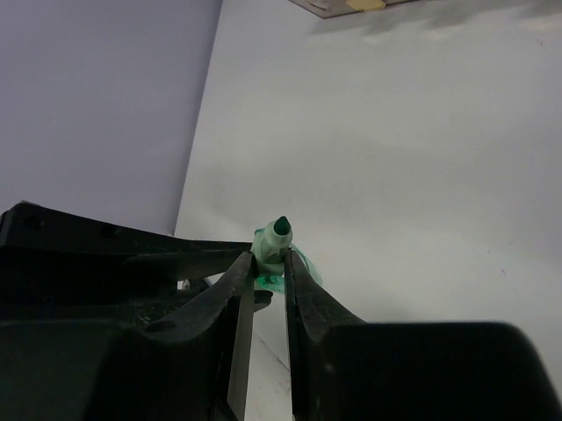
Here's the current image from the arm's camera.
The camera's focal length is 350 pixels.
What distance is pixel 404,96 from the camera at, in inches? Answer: about 12.3 in
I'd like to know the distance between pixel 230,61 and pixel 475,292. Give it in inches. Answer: about 23.7 in
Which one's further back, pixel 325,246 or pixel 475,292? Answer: pixel 325,246
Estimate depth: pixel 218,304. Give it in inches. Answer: about 3.5 in
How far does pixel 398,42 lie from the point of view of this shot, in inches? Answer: about 12.9 in
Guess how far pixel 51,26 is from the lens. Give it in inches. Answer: about 25.1 in
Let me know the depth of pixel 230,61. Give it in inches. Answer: about 26.4 in
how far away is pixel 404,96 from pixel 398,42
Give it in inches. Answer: about 2.3 in
